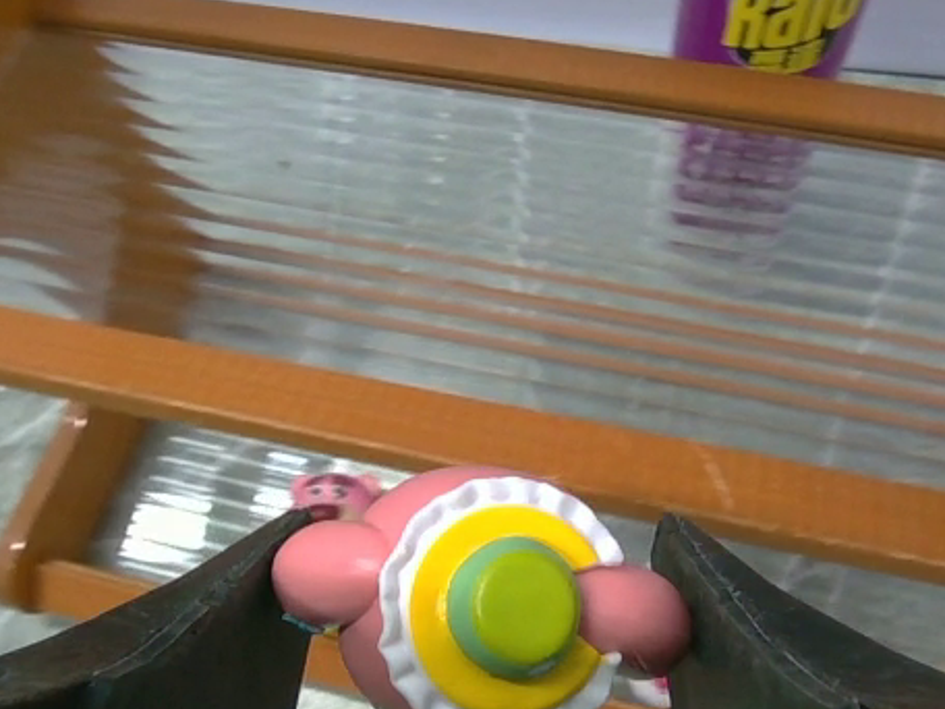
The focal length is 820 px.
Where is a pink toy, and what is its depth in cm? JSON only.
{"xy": [485, 604], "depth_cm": 10.0}
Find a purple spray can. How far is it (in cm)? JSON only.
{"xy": [767, 3], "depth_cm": 26.1}
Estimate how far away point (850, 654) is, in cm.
8.4
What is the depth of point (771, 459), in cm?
18.6
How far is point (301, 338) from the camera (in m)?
0.211
